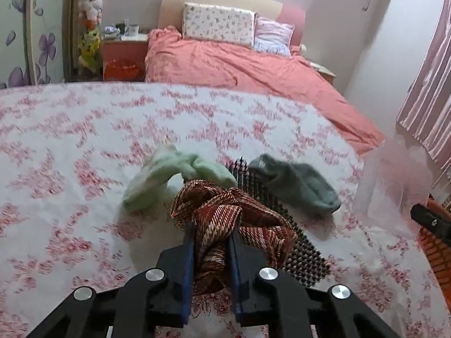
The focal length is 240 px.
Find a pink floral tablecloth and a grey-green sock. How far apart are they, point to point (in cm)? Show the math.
Pink floral tablecloth: at (22, 170), depth ≈ 19.4 cm
Grey-green sock: at (298, 186), depth ≈ 23.1 cm
Gap in the image plane ≈ 29.3 cm
Depth gap = 23.1 - 19.4 = 3.7 cm
Total distance = √(gap in the image plane² + depth gap²) = √(29.3² + 3.7²) = 29.5 cm
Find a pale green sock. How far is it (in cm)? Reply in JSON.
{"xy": [156, 171], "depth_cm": 18.3}
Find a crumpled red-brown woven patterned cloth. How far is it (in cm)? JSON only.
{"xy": [233, 220], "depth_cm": 11.1}
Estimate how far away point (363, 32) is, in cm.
222.9
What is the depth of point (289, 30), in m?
2.022
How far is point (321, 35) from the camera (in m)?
2.239
